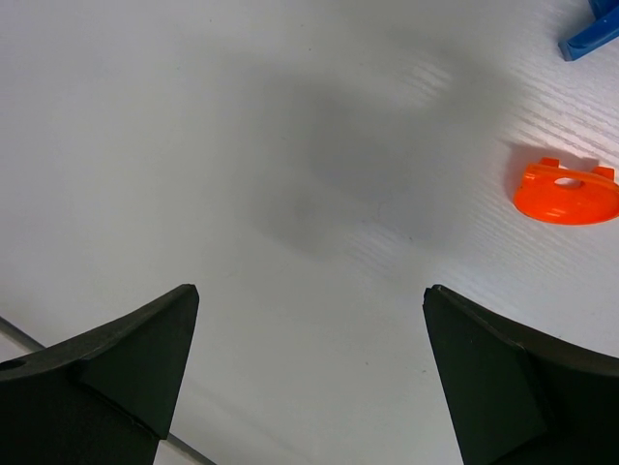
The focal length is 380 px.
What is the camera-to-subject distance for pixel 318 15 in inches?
8.01

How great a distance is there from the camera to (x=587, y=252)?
20.5 cm

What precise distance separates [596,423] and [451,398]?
6.6 cm

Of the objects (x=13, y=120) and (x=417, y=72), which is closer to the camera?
(x=417, y=72)

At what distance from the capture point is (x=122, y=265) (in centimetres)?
33.3

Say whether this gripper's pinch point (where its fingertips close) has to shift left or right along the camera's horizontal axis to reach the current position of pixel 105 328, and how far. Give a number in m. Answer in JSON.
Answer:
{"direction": "left", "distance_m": 0.052}

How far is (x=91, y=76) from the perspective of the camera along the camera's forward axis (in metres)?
0.266

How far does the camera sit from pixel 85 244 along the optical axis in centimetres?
33.8

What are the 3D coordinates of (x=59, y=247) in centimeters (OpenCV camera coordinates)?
(-24.1, 1.0, 35.2)

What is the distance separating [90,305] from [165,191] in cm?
17.3

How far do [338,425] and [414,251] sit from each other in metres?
0.178

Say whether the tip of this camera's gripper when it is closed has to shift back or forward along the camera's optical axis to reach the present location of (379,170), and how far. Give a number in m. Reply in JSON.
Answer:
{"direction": "forward", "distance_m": 0.076}

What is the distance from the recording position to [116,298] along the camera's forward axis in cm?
35.3

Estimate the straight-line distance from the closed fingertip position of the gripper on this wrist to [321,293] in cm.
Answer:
12.6

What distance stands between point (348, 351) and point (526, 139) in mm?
184

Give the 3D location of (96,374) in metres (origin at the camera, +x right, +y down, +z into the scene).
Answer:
(-0.047, 0.029, 0.080)

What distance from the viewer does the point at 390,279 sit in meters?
0.251

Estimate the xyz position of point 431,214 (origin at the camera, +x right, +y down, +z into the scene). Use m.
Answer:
(0.068, -0.013, 0.225)

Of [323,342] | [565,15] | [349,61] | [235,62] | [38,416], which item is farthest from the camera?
[323,342]

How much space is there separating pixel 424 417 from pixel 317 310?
4.56 inches

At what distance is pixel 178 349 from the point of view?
127 millimetres

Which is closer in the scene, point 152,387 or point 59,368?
point 59,368

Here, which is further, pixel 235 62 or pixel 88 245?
pixel 88 245

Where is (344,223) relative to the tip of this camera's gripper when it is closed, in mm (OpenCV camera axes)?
(21, -31, 97)

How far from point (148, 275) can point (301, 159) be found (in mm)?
180

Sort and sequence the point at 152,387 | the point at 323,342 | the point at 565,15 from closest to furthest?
the point at 152,387 → the point at 565,15 → the point at 323,342

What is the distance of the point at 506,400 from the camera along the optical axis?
0.087 m
